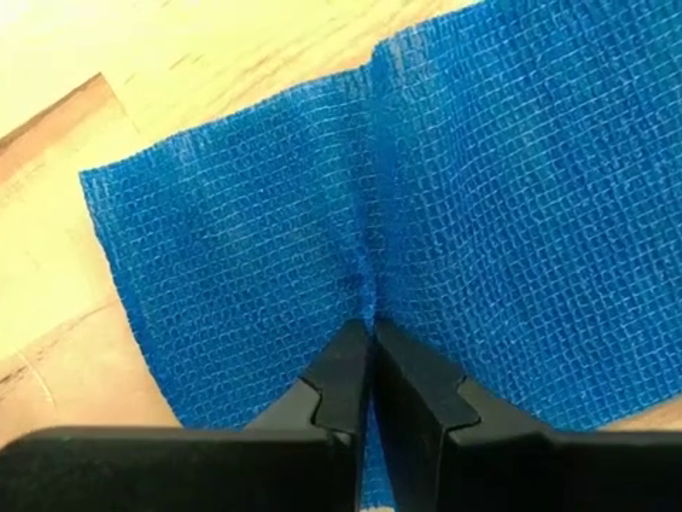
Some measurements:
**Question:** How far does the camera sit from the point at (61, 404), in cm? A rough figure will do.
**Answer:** 11 cm

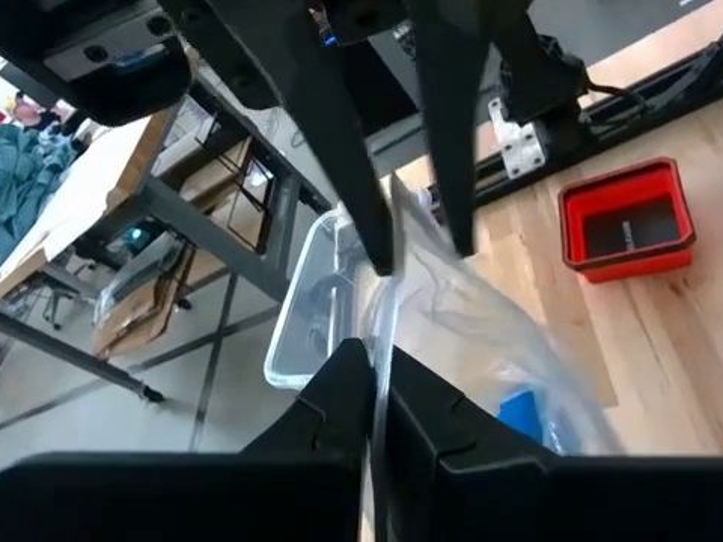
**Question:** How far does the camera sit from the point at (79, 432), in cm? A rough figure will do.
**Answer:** 299 cm

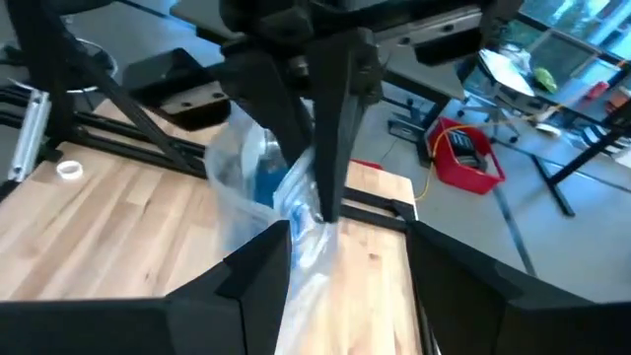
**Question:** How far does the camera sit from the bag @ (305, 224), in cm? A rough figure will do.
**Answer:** 14 cm

